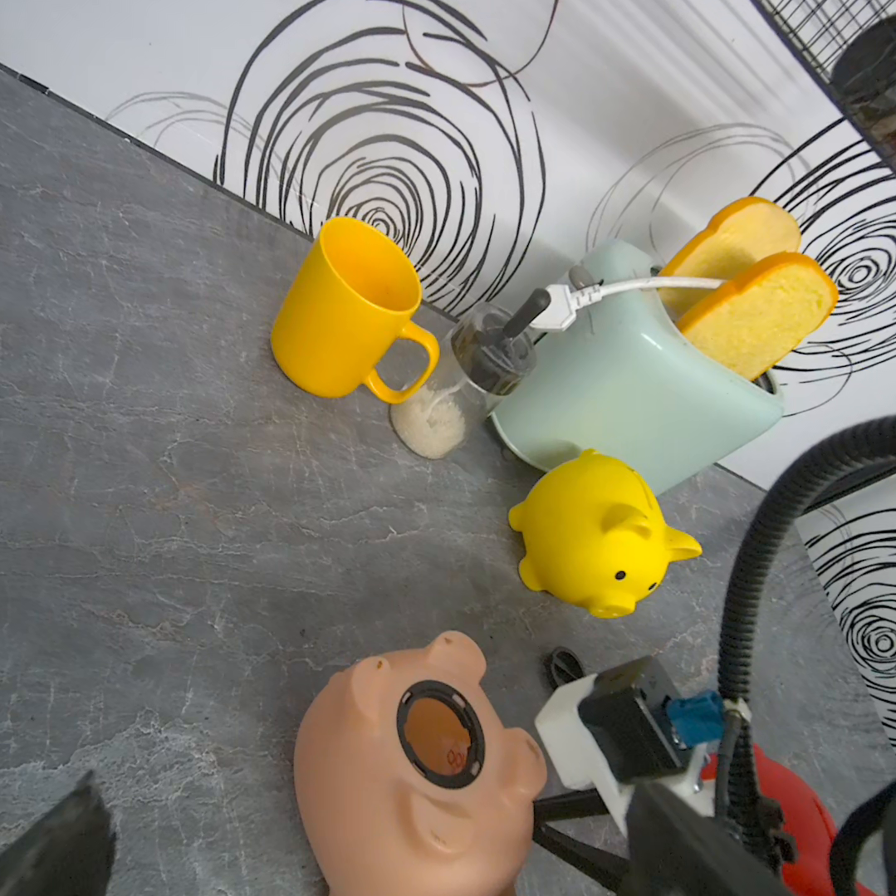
> Operator check: the yellow piggy bank near (589, 523) left or right of TCP?
A. right
B. left
A
> How far is the yellow piggy bank near (589, 523) beyond where the jaws currently end, along the gripper axis?
A. 184 millimetres
B. 289 millimetres
B
